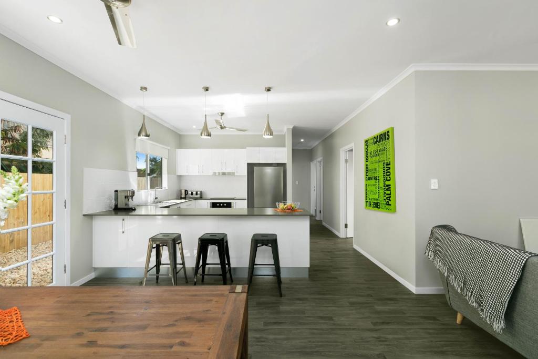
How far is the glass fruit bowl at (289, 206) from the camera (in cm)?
370.5
